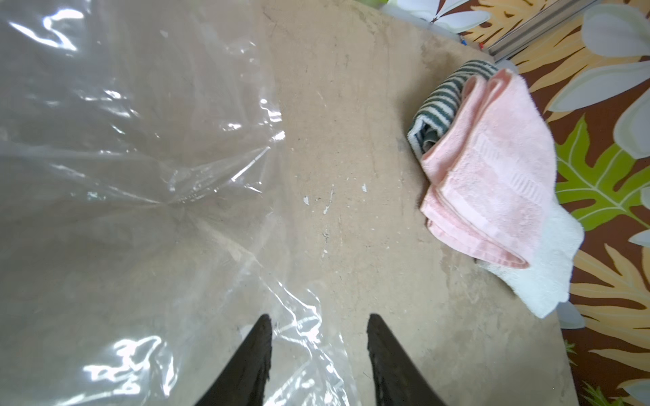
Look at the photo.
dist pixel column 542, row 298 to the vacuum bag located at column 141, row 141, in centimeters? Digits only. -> 49.9
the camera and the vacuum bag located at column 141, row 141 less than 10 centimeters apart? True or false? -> false
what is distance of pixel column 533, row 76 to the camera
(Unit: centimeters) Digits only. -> 48.8
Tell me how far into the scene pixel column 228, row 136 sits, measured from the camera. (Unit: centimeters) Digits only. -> 18.6
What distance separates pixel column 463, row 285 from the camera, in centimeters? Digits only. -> 30.3
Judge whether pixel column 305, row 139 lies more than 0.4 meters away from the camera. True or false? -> false
